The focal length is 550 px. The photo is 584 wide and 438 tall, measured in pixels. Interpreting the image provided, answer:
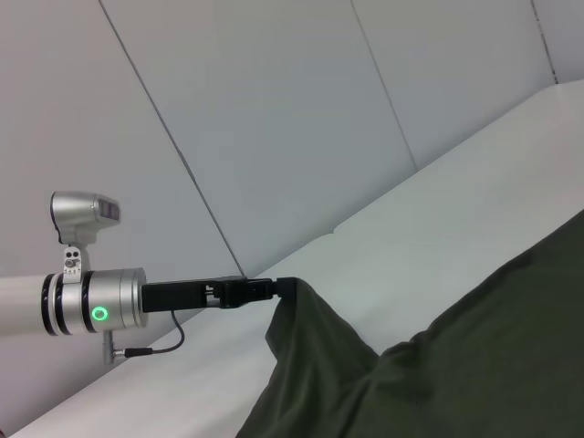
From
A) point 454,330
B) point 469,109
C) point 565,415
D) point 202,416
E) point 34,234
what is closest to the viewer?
point 565,415

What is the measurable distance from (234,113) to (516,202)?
1.418 feet

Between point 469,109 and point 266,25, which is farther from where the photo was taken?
point 469,109

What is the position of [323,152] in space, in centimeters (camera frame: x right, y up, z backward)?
(4.5, 11.7, -93.9)

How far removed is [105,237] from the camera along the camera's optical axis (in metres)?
0.790

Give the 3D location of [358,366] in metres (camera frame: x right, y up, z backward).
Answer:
(0.053, -0.126, -0.482)

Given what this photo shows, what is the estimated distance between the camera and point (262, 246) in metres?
0.901

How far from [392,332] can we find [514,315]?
0.376ft

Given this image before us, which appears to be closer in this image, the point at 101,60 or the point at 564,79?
the point at 101,60

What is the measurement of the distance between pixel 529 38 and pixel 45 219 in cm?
94.5

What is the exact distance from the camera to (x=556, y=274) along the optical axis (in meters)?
0.503

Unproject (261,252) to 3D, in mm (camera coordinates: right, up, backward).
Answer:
(-58, -50, -901)

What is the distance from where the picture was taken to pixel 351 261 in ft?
2.472

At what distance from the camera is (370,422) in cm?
40.7

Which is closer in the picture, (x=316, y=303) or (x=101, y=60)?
(x=316, y=303)

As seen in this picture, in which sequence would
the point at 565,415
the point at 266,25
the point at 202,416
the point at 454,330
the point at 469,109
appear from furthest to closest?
the point at 469,109, the point at 266,25, the point at 202,416, the point at 454,330, the point at 565,415

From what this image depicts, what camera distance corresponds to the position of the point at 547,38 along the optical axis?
109.7cm

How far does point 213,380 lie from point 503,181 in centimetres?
47.4

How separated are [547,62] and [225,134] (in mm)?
698

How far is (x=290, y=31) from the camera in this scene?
890 millimetres

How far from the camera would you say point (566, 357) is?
40.0 centimetres

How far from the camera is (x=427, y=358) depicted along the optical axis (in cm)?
45.8

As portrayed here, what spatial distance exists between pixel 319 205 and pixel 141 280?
0.479 metres
